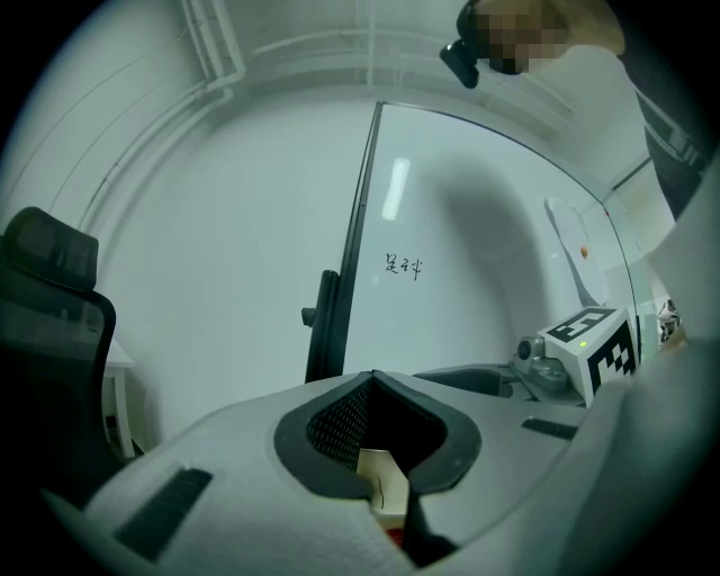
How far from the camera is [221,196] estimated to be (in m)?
0.609

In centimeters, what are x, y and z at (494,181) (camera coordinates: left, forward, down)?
(-27.8, 27.2, -22.8)

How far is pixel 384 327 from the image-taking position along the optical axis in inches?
7.63

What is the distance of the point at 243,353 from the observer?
414 mm

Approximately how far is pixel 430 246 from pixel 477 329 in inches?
5.08

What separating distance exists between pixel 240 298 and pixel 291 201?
369 millimetres

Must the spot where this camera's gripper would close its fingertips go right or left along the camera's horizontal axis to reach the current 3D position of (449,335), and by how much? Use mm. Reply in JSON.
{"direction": "right", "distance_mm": 99}

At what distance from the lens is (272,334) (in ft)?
1.382

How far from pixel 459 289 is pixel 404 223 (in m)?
0.120

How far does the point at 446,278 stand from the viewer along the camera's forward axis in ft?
0.697

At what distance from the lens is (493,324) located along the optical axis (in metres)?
0.201

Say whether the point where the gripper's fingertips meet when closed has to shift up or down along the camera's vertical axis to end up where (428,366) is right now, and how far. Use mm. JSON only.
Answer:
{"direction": "down", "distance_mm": 40}

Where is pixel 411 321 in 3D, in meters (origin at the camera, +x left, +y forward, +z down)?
(-0.057, 0.197, 0.039)

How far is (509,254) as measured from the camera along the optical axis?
8.99 inches

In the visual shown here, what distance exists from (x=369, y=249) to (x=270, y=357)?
0.397m

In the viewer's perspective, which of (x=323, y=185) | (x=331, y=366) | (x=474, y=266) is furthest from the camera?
(x=323, y=185)

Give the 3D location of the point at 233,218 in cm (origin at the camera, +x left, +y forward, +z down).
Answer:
(50.8, 54.1, -27.3)

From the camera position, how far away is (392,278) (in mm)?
208

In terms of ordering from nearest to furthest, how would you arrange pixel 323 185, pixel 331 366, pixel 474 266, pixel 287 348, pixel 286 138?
pixel 331 366 < pixel 474 266 < pixel 287 348 < pixel 323 185 < pixel 286 138

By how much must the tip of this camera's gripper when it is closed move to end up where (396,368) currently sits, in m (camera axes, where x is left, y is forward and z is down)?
(-0.030, 0.074, 0.039)

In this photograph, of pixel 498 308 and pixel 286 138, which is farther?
pixel 286 138

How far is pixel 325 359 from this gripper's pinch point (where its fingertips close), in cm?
9.1

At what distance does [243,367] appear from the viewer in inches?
16.01

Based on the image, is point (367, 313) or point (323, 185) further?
point (323, 185)

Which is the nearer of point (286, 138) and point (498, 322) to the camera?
point (498, 322)

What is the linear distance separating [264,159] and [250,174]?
0.450 ft

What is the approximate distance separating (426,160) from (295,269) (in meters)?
0.424
